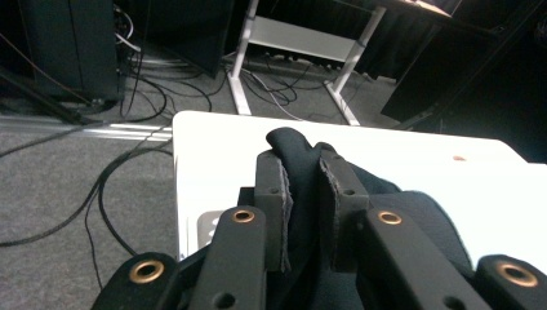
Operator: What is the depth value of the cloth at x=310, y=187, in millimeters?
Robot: 95 millimeters
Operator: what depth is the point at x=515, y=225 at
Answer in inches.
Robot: 17.2 inches
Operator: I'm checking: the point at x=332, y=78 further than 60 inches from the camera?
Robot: yes
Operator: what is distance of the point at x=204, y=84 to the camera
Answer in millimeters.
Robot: 1622 millimeters
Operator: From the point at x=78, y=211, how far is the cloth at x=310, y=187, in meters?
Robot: 1.058 meters
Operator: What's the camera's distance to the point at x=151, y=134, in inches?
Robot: 48.2 inches
